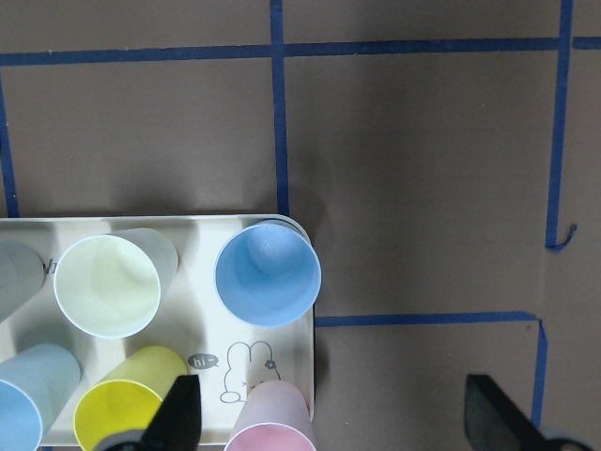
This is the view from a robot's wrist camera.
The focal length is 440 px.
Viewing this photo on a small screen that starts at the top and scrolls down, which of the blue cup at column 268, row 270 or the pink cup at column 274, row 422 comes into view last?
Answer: the pink cup
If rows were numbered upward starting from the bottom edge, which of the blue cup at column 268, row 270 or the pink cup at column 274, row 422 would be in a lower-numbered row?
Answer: the pink cup
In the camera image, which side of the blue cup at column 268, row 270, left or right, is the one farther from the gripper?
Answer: left
